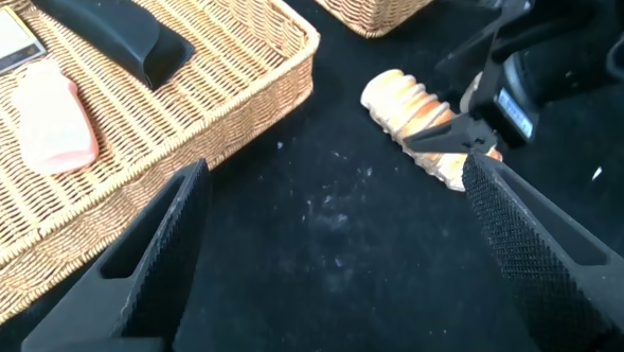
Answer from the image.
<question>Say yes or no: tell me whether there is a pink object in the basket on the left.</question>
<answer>yes</answer>
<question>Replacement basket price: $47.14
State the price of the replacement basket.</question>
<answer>The replacement basket costs $47.14.</answer>
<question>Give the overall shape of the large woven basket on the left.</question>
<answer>rectangular</answer>
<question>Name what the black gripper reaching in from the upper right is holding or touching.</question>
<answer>a bread-like roll</answer>
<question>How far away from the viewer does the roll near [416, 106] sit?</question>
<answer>32.7 cm</answer>
